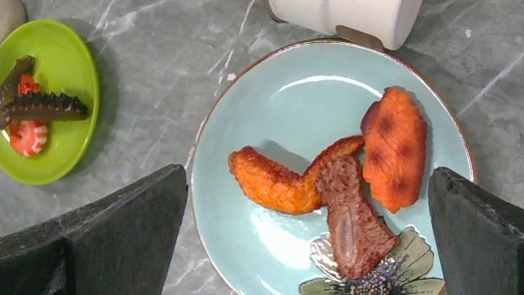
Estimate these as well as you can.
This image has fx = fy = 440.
Which is it in the photo: is the light blue plate seen at <293, 104> to the left or to the right of the green plate seen at <42, 39>?
Right
Is a 0.3 m forward movement of the gripper going to overshoot the green plate seen at <42, 39> with the fingertips? (yes/no)
Yes
On screen, relative to the green plate seen at <42, 39>, is the light blue plate seen at <293, 104> up or down?
Down
